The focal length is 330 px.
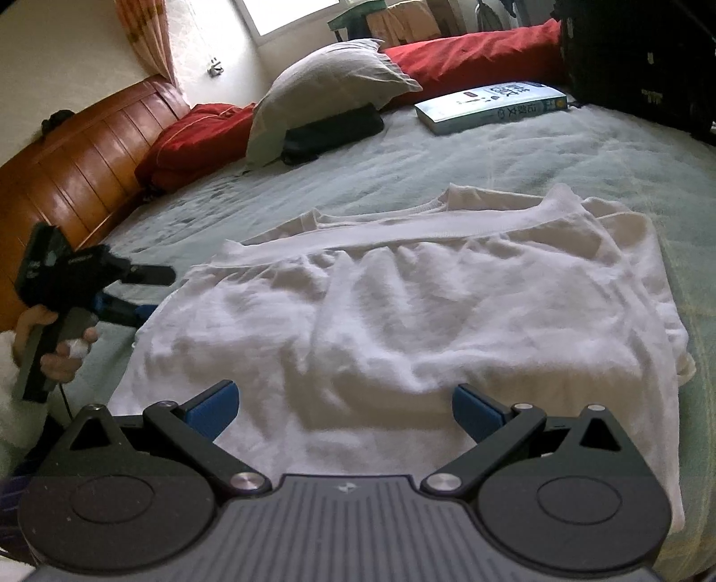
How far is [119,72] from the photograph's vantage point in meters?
1.054

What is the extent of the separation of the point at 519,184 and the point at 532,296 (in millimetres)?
173

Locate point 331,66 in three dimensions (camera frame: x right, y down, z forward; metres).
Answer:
(-0.036, -0.567, 0.639)

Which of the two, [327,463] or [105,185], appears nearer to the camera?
[327,463]

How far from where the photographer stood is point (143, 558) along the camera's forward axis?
0.105 ft

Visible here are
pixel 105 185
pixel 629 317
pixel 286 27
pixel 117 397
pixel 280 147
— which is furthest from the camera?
pixel 286 27

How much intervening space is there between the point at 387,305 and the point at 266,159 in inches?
24.92

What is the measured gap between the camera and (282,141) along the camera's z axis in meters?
0.675

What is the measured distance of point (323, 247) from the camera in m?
0.289

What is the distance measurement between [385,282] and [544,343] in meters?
0.116

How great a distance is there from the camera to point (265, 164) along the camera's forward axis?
27.83 inches

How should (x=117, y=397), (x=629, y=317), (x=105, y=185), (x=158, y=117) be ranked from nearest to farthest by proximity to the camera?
(x=629, y=317) < (x=117, y=397) < (x=105, y=185) < (x=158, y=117)

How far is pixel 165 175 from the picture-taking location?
98.0cm

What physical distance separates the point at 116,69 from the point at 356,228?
1758mm

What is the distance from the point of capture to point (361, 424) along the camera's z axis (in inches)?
6.66

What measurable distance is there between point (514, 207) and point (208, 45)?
2414mm

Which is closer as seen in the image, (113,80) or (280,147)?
(280,147)

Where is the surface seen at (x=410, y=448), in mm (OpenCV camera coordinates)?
(31, 68, 151)

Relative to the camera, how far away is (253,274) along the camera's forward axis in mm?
313

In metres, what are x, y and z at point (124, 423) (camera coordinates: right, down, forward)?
(-0.063, 0.033, 0.075)

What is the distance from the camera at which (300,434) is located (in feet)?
0.587

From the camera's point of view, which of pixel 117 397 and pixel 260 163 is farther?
pixel 260 163

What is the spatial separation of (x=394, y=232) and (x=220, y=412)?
0.206 metres
